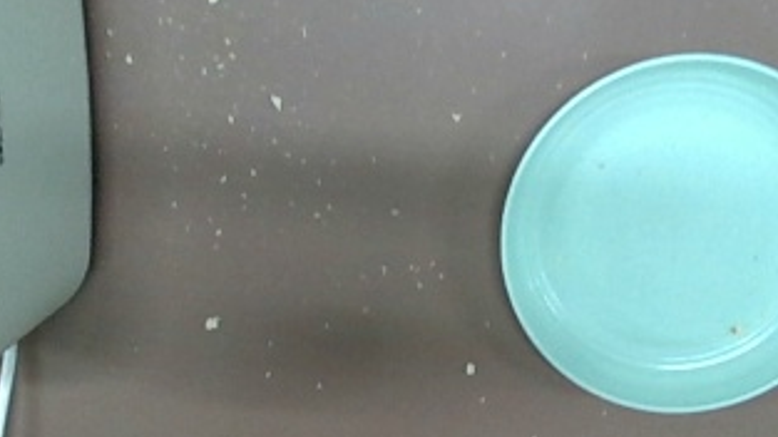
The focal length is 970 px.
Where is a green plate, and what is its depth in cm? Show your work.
Position in the image: (689, 217)
Edge pixels: (687, 55), (687, 410)
Span in the image = 410 - 55 = 355 px
Actual span ≈ 20.0 cm
Depth = focal length · actual span / span in the image = 970 · 20.0 / 355 = 54.6 cm
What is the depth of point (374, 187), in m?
0.537
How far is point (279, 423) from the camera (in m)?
0.573
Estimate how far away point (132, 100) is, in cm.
52.8
